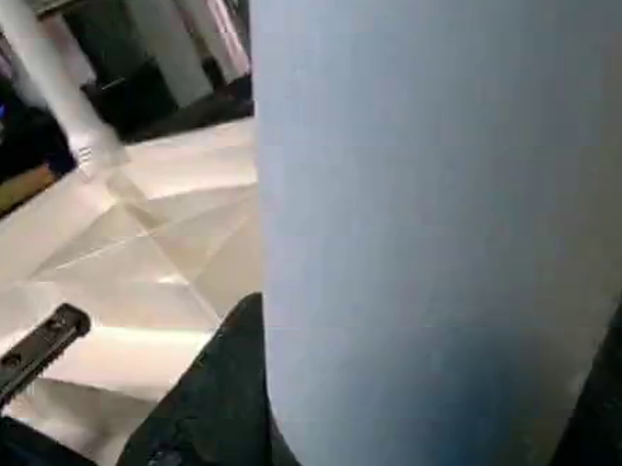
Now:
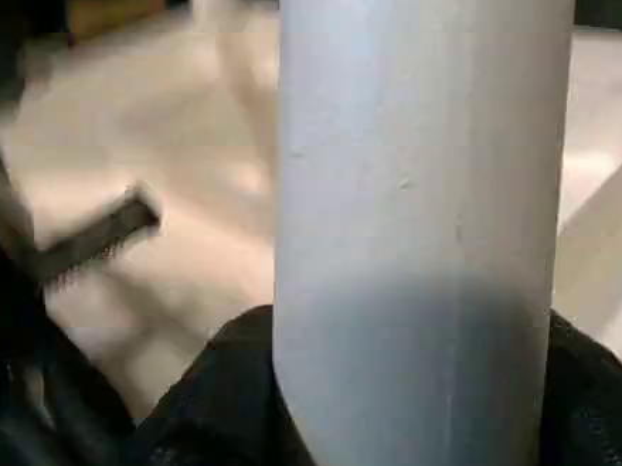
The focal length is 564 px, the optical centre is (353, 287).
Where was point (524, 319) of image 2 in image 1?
on the gripper
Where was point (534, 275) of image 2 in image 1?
moved
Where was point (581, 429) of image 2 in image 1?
on the gripper
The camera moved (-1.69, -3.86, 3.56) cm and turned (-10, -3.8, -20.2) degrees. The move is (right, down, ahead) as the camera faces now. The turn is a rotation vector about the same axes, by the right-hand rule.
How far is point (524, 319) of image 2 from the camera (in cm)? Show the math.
In image 1: it moves with the camera, so can't triangulate
Estimated depth ≈ 7.1 cm
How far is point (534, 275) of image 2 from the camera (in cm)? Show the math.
In image 1: it moved, so can't triangulate
Estimated depth ≈ 7.2 cm
